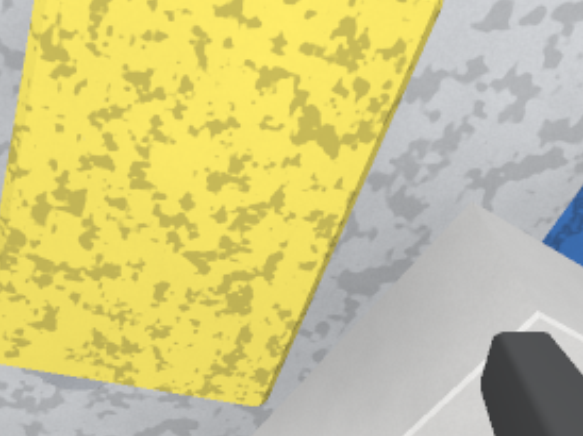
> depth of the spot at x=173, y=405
about 21.2 centimeters
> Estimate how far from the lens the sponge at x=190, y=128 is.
about 13.1 centimeters
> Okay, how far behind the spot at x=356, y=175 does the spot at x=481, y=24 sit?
about 2.2 centimeters
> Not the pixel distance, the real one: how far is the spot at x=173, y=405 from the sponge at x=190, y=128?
about 10.5 centimeters
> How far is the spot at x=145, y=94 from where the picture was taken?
about 12.7 centimeters
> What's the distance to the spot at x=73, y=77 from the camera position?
about 12.4 centimeters
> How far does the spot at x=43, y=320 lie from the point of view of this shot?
about 15.0 centimeters
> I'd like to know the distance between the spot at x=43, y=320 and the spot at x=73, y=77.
about 5.1 centimeters
